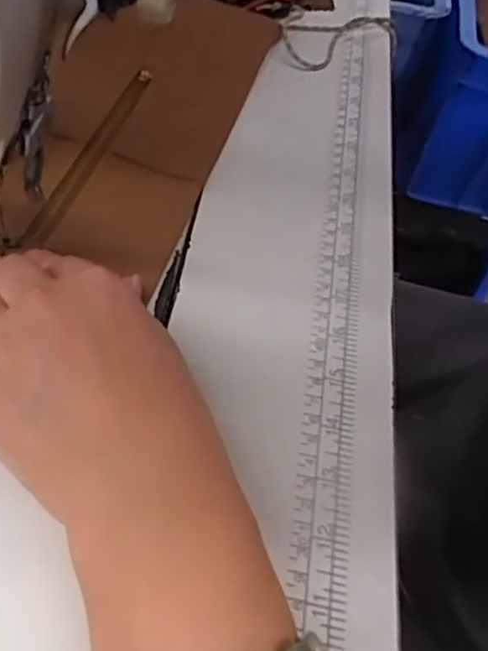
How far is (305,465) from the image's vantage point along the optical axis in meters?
0.254

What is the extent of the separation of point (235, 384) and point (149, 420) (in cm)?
8.4

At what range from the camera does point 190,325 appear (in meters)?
0.287

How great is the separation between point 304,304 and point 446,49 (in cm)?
49.8

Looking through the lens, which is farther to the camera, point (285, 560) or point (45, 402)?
point (285, 560)

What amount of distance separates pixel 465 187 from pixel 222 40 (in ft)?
1.433

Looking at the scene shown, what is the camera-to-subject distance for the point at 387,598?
0.227 metres

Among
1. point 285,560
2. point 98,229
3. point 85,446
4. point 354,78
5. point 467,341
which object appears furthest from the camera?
point 467,341

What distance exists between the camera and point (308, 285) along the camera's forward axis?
31.7 centimetres

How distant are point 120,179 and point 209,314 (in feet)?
0.328

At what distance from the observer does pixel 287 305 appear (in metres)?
0.307

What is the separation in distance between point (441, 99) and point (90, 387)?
2.019 ft

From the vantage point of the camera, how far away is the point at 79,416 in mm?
187

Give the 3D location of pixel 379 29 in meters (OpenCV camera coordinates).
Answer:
(0.100, -0.222, 0.473)

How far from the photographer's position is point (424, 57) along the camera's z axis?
682 millimetres

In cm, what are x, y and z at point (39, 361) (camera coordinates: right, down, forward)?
(-6.9, 1.2, 19.1)

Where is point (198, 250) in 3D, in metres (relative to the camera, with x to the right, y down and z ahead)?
(-0.025, -0.040, 0.317)

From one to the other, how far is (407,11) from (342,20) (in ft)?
0.733

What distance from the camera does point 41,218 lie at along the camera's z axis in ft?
0.992

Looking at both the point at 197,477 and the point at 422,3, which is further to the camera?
the point at 422,3

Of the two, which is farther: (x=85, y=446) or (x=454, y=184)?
(x=454, y=184)

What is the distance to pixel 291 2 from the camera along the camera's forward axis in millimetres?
472

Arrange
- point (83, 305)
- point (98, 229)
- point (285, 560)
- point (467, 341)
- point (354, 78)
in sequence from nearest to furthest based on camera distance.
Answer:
point (83, 305) < point (285, 560) < point (98, 229) < point (354, 78) < point (467, 341)
